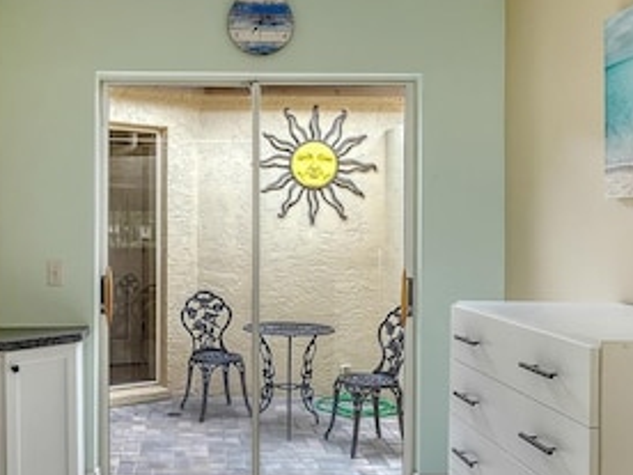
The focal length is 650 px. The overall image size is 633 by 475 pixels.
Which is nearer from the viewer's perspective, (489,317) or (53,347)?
(489,317)

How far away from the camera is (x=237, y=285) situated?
350cm

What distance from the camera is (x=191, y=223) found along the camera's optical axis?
350 cm

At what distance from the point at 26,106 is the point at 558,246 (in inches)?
102

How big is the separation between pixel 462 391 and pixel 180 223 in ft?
5.87

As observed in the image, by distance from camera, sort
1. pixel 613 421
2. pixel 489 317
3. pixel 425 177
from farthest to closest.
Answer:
1. pixel 425 177
2. pixel 489 317
3. pixel 613 421

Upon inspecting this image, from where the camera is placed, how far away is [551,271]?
3057 mm

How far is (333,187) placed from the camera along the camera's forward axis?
139 inches

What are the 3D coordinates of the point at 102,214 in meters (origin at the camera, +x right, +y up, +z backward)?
(-1.15, 0.12, -3.32)

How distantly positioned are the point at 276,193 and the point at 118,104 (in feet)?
3.21

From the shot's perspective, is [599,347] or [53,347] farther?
[53,347]

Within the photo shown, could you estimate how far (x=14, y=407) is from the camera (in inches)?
106

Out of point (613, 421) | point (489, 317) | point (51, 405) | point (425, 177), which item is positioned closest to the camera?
point (613, 421)

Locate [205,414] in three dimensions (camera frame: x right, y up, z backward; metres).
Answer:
(-0.64, -0.99, -3.59)

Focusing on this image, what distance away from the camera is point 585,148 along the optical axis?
275cm

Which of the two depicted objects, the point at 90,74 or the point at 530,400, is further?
the point at 90,74

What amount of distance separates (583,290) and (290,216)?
1417 mm

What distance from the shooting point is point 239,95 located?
136 inches

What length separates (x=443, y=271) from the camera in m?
3.53

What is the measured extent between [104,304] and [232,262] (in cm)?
72

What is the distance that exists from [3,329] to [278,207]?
5.09ft

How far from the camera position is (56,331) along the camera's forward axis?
301cm

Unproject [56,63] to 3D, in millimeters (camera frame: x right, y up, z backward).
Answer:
(-1333, 891, -3152)
